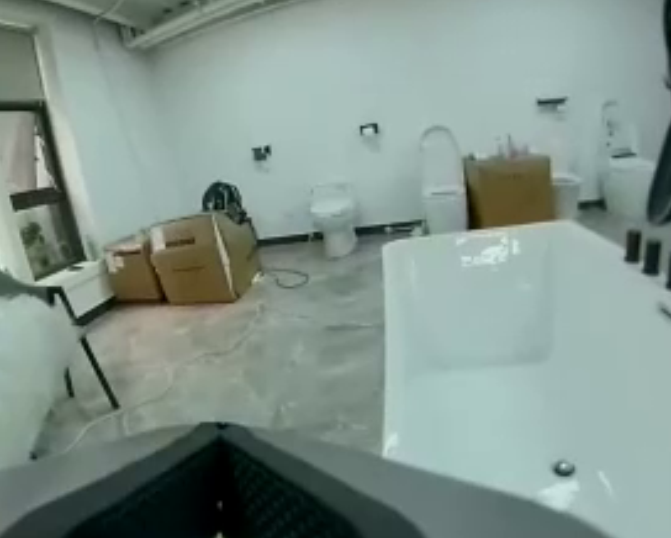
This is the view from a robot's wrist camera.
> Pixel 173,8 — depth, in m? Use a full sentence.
Pixel 173,8 appears at a camera distance of 3.188 meters.
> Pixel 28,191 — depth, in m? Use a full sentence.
Pixel 28,191 appears at a camera distance of 2.168 meters.
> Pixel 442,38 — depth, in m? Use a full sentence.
Pixel 442,38 appears at a camera distance of 3.189 meters.
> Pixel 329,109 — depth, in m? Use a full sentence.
Pixel 329,109 appears at a camera distance of 3.506 meters.
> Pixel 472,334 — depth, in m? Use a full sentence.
Pixel 472,334 appears at a camera distance of 1.420 meters.
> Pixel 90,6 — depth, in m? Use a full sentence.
Pixel 90,6 appears at a camera distance of 2.269 meters.
